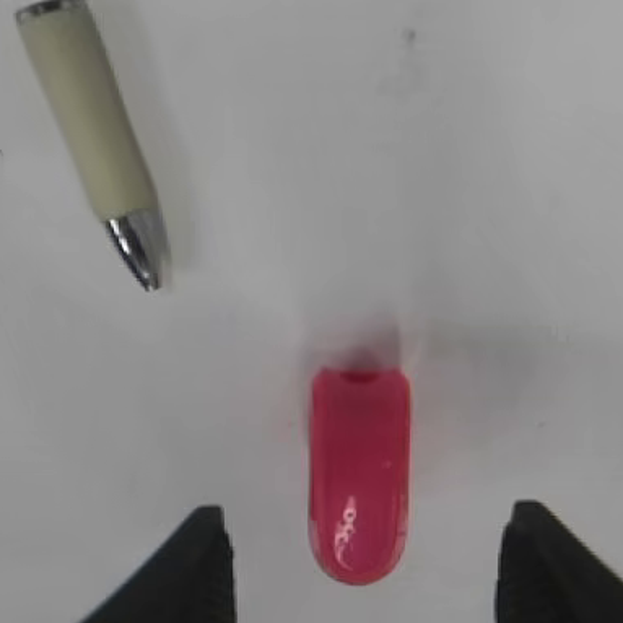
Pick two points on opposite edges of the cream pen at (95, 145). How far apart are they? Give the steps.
Real span: about 1.3 cm
Opposite edges: (72, 155), (134, 130)
Span in the image = sqrt((134 - 72)^2 + (155 - 130)^2) = 67 px
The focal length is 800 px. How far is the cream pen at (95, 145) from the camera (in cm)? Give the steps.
Depth = focal length * real span / span in the image = 800 * 1.3 / 67 = 15.5 cm
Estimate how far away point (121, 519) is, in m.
0.189
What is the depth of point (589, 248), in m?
0.170
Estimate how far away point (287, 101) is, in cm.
16.0
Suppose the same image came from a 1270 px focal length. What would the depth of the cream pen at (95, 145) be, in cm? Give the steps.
Depth = focal length * real span / span in the image = 1270 * 1.3 / 67 = 24.6 cm
